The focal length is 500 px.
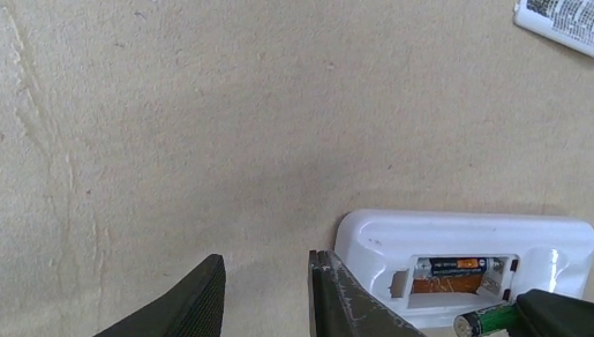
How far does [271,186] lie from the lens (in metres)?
0.182

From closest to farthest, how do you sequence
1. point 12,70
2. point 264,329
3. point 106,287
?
point 12,70, point 106,287, point 264,329

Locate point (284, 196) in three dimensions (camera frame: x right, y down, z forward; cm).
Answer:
(-0.5, 1.1, 18.5)

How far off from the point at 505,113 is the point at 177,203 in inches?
5.62

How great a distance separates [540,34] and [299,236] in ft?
0.433

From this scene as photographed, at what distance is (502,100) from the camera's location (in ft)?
0.693

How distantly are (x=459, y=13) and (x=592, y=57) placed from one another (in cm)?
7.7

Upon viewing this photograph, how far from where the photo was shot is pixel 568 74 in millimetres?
221

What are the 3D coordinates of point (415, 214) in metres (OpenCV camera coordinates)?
(0.047, 0.018, 0.195)

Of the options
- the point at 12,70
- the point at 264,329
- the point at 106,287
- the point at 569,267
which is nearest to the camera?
the point at 12,70

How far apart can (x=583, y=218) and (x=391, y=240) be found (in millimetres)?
124

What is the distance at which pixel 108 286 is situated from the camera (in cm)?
16.9

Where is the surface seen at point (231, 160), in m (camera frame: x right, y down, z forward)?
(-0.023, -0.003, 0.175)

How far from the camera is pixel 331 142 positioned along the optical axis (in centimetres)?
18.7

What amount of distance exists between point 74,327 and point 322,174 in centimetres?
10.2

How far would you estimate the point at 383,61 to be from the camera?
187mm

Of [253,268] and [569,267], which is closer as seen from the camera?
[253,268]

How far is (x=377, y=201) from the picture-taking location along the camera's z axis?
0.200 m

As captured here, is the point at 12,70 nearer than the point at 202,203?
Yes

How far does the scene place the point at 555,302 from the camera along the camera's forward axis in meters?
0.176

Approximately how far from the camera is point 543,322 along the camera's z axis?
0.532 feet

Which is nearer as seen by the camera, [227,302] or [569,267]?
[227,302]

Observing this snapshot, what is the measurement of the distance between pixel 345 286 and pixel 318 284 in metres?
0.011
